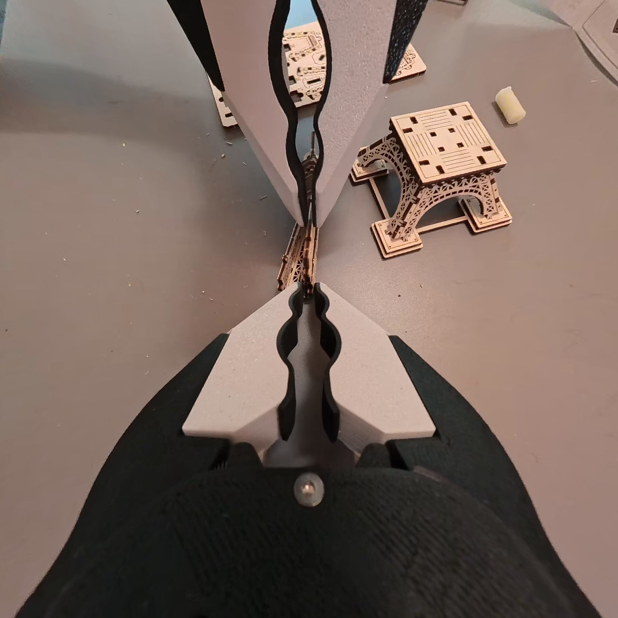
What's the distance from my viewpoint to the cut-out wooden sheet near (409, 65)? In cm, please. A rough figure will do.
21
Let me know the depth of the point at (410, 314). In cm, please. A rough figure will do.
15
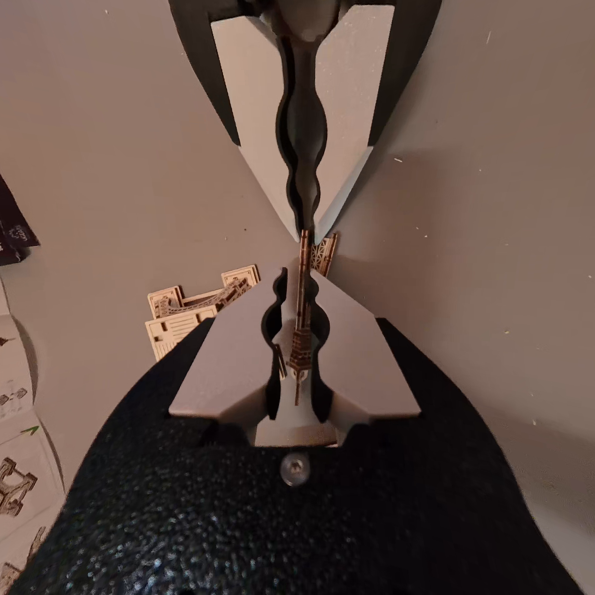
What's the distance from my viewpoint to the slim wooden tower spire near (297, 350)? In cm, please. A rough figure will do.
16
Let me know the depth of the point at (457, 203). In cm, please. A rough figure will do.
16
